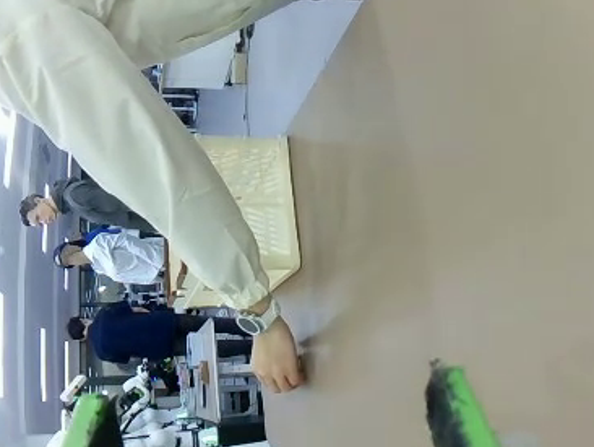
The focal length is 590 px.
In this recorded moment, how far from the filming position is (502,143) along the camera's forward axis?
0.472 m

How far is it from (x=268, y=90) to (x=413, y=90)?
11.731 feet

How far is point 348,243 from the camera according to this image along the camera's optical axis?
31.85 inches

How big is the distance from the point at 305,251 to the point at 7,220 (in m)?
4.834

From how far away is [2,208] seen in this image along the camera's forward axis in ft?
16.134

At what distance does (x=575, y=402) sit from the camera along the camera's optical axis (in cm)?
37.9

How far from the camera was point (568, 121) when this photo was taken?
393 mm

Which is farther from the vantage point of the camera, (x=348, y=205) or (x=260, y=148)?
(x=260, y=148)

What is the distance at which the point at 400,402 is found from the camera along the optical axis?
651 mm

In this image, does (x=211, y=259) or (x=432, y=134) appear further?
(x=211, y=259)

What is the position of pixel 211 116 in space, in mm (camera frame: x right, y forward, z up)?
(-796, 5387, 1006)

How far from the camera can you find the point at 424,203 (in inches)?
23.68

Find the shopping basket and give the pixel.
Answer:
(250, 195)

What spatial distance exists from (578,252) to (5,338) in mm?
5177

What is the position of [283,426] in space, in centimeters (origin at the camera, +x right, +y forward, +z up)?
(-2.7, 114.7, -41.4)

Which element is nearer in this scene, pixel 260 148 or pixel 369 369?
pixel 369 369

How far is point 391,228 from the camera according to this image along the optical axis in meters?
0.677

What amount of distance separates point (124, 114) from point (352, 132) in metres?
0.312
